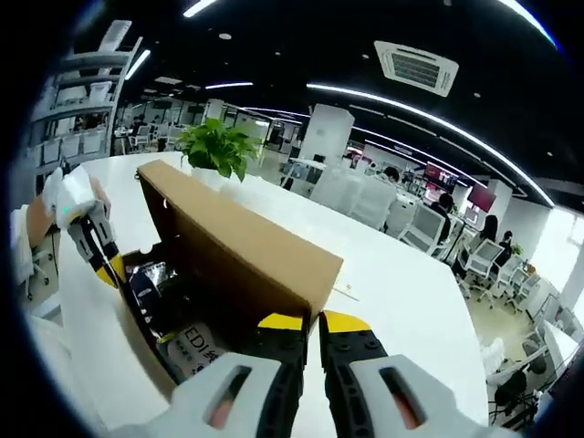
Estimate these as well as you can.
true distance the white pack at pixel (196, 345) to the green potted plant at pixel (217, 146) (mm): 660
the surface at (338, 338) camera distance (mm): 74
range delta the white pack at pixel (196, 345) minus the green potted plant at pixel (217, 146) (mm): -453
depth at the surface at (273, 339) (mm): 71
